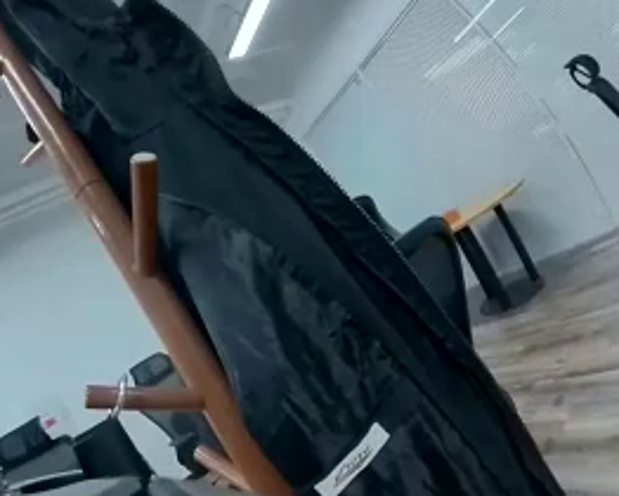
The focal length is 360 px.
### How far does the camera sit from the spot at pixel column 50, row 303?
The range from the camera to the spot at pixel column 50, row 303 is 238.3 cm.

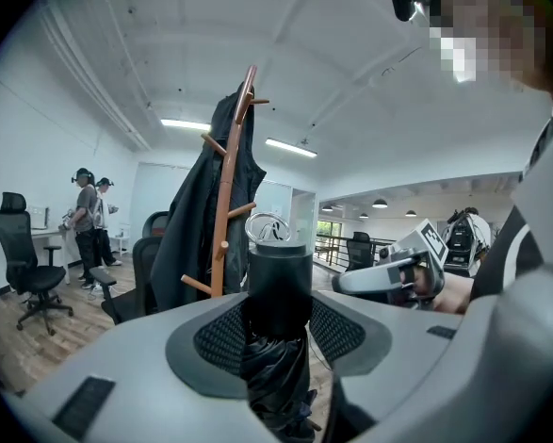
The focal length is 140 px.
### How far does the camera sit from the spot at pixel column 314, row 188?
The range from the camera to the spot at pixel column 314, row 188 is 478.1 cm.

